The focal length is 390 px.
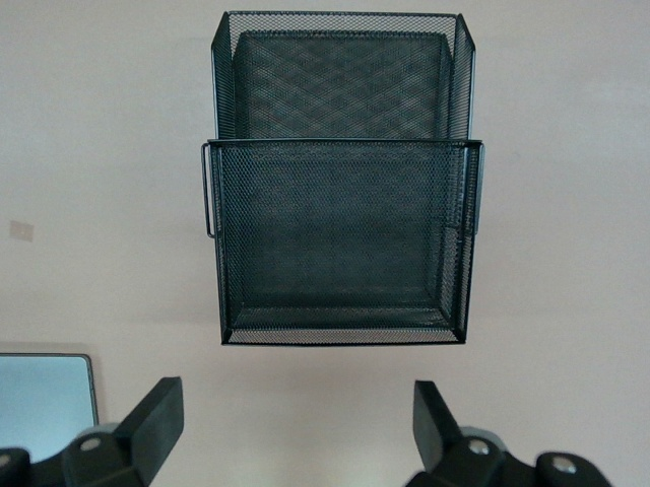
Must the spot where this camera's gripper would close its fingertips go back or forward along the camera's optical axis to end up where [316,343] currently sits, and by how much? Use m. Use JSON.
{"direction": "forward", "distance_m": 0.228}

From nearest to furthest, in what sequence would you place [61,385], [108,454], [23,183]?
[108,454], [23,183], [61,385]

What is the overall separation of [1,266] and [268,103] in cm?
42.2

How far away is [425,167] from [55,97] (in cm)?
46.9

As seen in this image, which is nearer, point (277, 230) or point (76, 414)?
point (277, 230)

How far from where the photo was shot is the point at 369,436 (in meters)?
0.589

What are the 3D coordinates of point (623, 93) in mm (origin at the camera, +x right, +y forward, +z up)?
(373, 491, 191)

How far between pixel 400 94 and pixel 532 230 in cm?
25.3

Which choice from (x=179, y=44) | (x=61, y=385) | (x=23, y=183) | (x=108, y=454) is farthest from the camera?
(x=61, y=385)

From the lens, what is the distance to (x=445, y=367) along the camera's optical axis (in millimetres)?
567

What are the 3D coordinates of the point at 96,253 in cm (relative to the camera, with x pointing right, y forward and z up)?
(-30.9, 52.3, -1.1)

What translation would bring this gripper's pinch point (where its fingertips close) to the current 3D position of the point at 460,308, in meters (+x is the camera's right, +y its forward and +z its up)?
(0.148, 0.240, -0.006)

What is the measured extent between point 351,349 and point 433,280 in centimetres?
15.5

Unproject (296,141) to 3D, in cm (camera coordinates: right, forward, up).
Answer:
(-2.9, 35.7, 9.4)

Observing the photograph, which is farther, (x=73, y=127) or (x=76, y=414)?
(x=76, y=414)

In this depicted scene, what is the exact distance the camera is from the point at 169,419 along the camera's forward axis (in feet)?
0.450

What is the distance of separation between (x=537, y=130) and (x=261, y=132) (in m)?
0.352

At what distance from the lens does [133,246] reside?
0.522 meters

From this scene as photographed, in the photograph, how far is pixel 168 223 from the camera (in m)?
0.517

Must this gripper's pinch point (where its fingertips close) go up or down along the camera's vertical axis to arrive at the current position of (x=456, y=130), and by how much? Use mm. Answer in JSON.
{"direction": "up", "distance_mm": 180}

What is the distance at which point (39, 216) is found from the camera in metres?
0.512

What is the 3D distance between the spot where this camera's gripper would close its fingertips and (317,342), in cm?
23.3

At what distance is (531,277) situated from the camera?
54.0 cm

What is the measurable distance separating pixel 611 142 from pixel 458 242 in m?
0.288

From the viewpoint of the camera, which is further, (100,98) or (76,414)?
(76,414)

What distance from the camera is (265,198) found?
1.669ft

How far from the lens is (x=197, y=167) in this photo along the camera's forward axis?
0.502 m
